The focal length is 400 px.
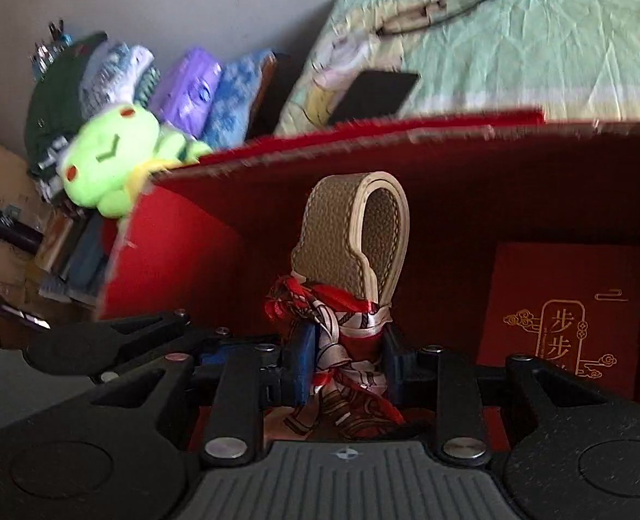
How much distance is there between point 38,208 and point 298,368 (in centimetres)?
107.5

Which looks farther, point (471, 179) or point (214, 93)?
point (214, 93)

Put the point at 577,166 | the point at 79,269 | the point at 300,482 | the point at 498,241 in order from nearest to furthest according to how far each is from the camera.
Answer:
the point at 300,482 → the point at 577,166 → the point at 498,241 → the point at 79,269

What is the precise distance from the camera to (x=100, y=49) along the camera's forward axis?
54.0 centimetres

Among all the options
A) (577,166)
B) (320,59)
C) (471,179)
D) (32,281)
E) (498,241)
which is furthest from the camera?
(32,281)

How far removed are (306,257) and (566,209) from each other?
0.114 metres

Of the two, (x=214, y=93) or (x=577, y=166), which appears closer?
(x=577, y=166)

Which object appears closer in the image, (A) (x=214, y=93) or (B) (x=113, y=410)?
(B) (x=113, y=410)

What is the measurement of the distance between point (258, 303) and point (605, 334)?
0.824 feet

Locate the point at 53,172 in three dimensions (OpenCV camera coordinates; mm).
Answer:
(-472, -142, 591)

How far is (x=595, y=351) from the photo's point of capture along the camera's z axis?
0.491 feet

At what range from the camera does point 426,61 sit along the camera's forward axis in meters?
0.336

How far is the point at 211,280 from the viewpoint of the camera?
305 millimetres

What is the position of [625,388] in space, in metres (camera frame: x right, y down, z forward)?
(0.132, 0.060, 0.135)

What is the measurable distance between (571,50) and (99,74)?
0.636 meters

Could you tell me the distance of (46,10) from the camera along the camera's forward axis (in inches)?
23.69

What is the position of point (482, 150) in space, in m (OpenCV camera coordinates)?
(0.060, -0.040, 0.137)

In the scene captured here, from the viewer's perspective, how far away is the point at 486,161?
14.3cm

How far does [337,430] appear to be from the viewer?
0.125 m

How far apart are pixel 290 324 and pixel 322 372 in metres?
0.023

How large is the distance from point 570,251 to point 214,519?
7.49 inches

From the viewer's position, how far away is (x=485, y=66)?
29.7 cm

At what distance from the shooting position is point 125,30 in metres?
0.642
